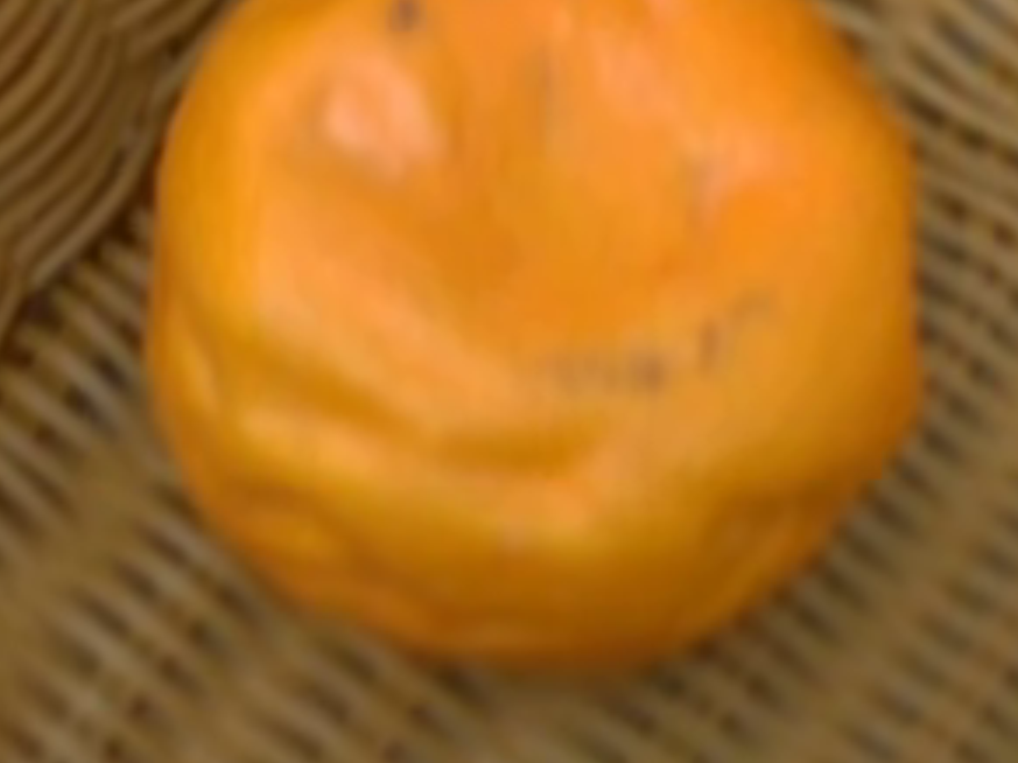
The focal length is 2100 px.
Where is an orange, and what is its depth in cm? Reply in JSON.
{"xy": [536, 278], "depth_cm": 16.9}
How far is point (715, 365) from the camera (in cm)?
16.8
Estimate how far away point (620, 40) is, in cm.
17.4
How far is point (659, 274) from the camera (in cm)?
17.0
